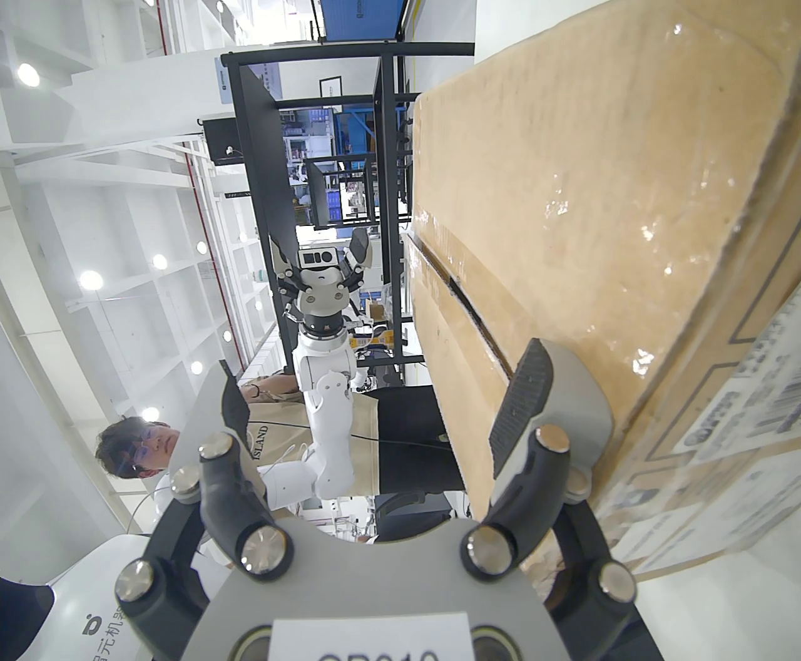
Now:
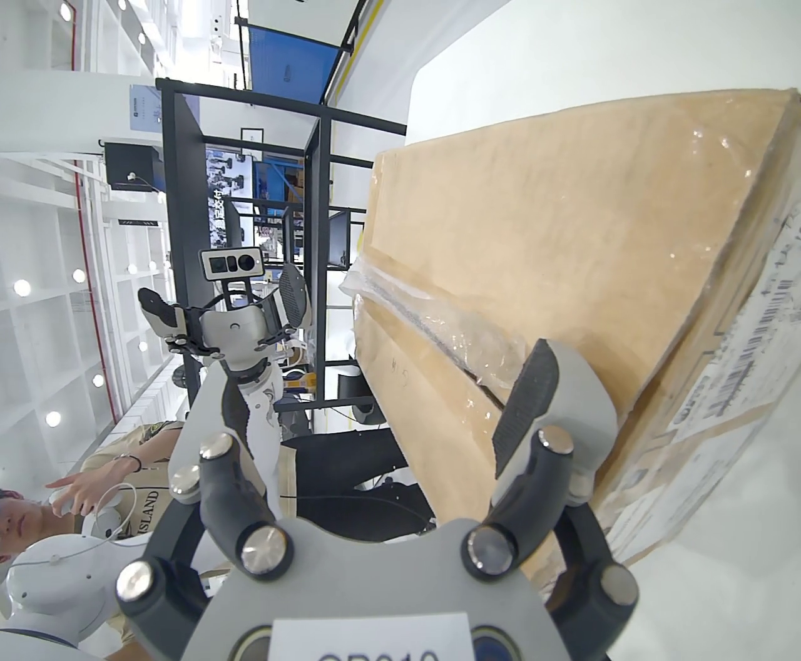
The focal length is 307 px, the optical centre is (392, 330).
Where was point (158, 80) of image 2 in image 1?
[224, 55]
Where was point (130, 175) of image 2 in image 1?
[228, 149]
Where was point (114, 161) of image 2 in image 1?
[212, 138]
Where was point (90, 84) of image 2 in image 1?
[180, 65]
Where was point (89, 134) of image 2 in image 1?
[188, 115]
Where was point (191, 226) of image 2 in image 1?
[272, 196]
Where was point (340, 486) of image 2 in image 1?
[419, 436]
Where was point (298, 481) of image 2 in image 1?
[380, 427]
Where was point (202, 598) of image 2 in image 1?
on the gripper
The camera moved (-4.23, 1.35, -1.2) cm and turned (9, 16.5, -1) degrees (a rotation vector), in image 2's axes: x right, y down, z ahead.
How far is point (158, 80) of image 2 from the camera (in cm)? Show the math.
Match in image 1: (224, 55)
Lens distortion: too large to triangulate
Estimated depth ~ 57.9 cm
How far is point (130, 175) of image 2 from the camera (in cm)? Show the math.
Match in image 1: (228, 149)
Lens distortion: too large to triangulate
Estimated depth ~ 285.3 cm
